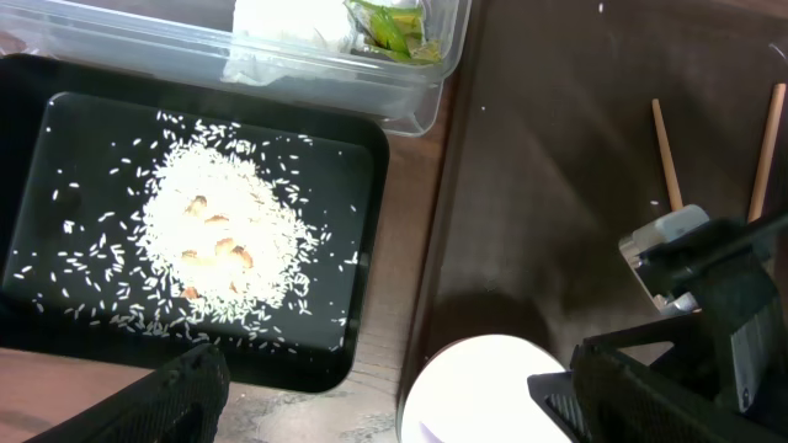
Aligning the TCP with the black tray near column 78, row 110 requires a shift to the left.
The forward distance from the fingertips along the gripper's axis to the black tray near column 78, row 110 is 236 mm.
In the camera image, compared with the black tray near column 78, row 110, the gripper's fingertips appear lower.
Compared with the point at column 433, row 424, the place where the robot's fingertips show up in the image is higher.
